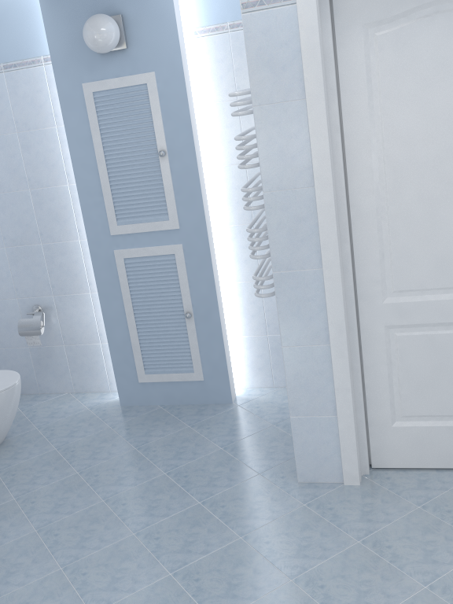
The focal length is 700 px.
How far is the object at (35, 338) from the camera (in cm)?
433.5
